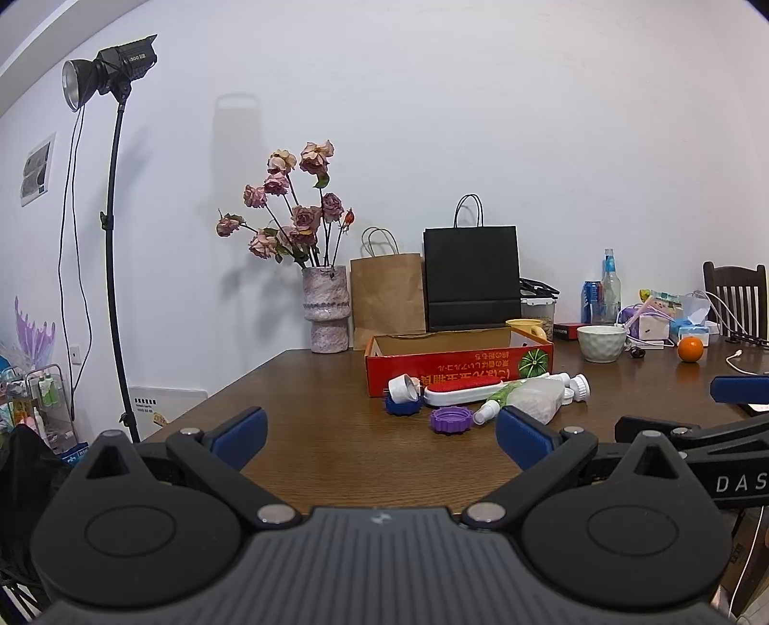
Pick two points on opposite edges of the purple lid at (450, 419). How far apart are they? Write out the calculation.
Physical size ≈ 5.4 cm
Edges: (429, 419), (472, 419)
Apparent size = 472 - 429 = 43 px
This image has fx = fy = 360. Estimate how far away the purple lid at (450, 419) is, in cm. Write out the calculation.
Distance = focal length * physical size / apparent size = 360 * 5.4 / 43 = 45.2 cm
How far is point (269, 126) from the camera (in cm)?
102.8
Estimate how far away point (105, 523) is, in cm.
4.3
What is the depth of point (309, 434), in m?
0.45
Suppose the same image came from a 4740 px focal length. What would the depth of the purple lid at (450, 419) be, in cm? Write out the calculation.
Distance = focal length * physical size / apparent size = 4740 * 5.4 / 43 = 595.3 cm
